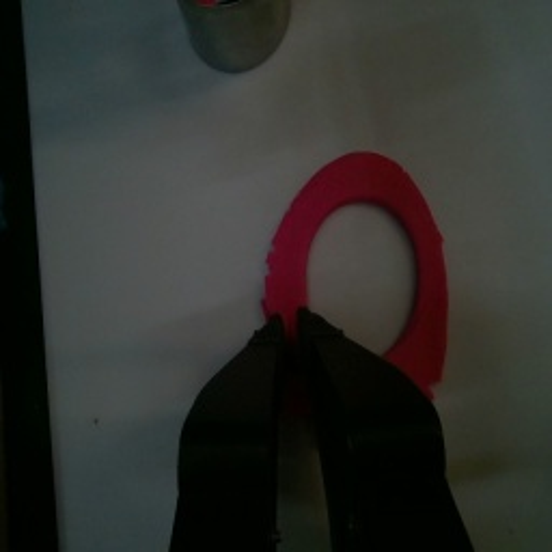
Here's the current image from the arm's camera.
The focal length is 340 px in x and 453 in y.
- Please compute the straight-line distance between the point at column 192, row 221 and the point at column 544, row 313. (in m) A rough figure will do. Answer in a sentence.
- The point at column 192, row 221 and the point at column 544, row 313 sit about 0.16 m from each other.
- Estimate the distance that separates the point at column 104, row 115 and the point at column 285, row 518. (in m) A rough figure will do. Answer in a sentence.
- The distance from the point at column 104, row 115 to the point at column 285, row 518 is 0.16 m.
- How far does the point at column 104, row 115 lie from the point of view of this shot (m)? A rough figure will do. Answer in a sentence.
- The z-distance from the camera to the point at column 104, row 115 is 0.16 m.
- i need the depth for the point at column 380, row 274
(in m) A rough figure will do. Answer in a sentence.
- Seen from the camera, the point at column 380, row 274 lies at a depth of 0.15 m.
- Give the depth of the point at column 473, row 188 relative to the camera. (in m) A rough figure will do. Answer in a sentence.
- The picture puts the point at column 473, row 188 at a depth of 0.15 m.
- Please tell me the depth of the point at column 544, row 313 as seen from the camera. (in m) A rough figure will do. Answer in a sentence.
- The point at column 544, row 313 sits 0.14 m from the camera.
- Work out how far the point at column 473, row 188 is from the point at column 380, row 274. (in m) A rough figure will do. Answer in a sentence.
- The distance separating the point at column 473, row 188 and the point at column 380, row 274 is roughly 0.05 m.
